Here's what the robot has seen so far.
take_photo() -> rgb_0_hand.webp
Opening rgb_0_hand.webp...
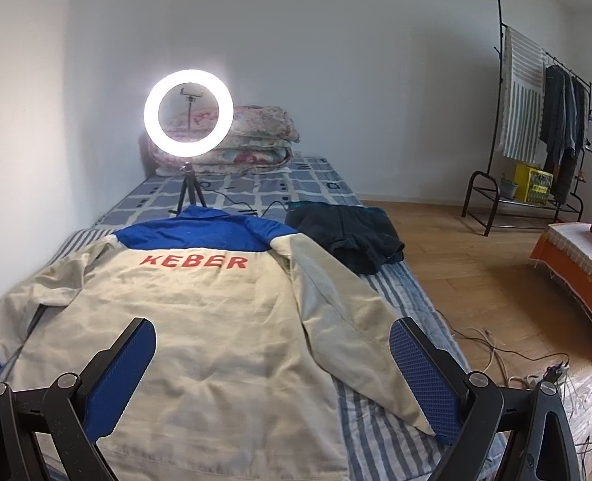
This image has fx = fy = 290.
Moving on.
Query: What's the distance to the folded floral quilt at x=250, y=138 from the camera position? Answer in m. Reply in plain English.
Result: 1.310m, roughly.
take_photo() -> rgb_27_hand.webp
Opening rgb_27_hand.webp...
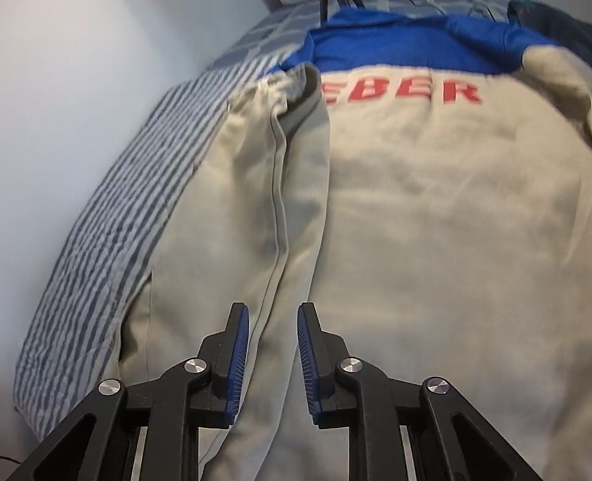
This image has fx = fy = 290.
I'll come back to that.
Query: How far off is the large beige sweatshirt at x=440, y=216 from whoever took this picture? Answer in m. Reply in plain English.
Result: Roughly 0.180m from the viewpoint.
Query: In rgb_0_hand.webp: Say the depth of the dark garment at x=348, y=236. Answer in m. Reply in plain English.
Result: I'd estimate 0.693m.
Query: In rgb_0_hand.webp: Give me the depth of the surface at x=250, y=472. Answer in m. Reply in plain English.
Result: The depth is 0.256m.
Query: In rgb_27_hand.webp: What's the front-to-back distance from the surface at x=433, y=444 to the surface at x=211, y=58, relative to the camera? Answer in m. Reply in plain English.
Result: That's about 0.605m.
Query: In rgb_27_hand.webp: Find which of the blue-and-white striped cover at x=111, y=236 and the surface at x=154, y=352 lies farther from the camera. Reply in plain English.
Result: Looks like the blue-and-white striped cover at x=111, y=236.
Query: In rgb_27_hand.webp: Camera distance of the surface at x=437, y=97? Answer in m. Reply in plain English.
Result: I'd estimate 0.250m.
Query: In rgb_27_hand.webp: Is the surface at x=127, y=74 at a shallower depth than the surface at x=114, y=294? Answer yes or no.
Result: No.
